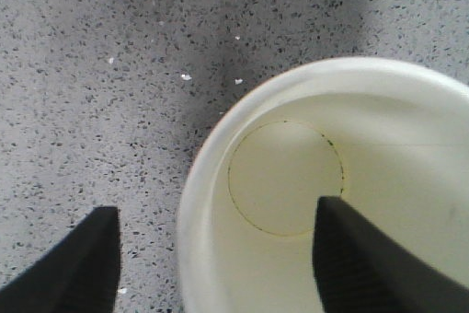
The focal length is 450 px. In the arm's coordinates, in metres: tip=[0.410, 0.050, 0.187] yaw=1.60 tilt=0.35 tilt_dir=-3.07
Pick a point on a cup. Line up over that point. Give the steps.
Cup: pixel (392, 136)
Spot straight below the gripper: (216, 228)
Error right in the picture ≈ 0.061 m
Error up in the picture ≈ 0.022 m
Picture right, in the arm's axes = (cos(yaw), sin(yaw)) = (cos(1.60), sin(1.60)) = (-0.029, 1.000)
Picture up, in the arm's axes = (-sin(yaw), cos(yaw)) = (-1.000, -0.029)
Move = error right · picture right + error up · picture up = 0.061 · (-0.029, 1.000) + 0.022 · (-1.000, -0.029) = (-0.024, 0.060) m
Target = tip + move = (0.410, 0.050) + (-0.024, 0.060) = (0.386, 0.110) m
Distance to move = √((-0.024)² + 0.060²) = 0.065 m
Lined up to begin with (within 0.02 m)? 0.065 ≥ 0.02, so no
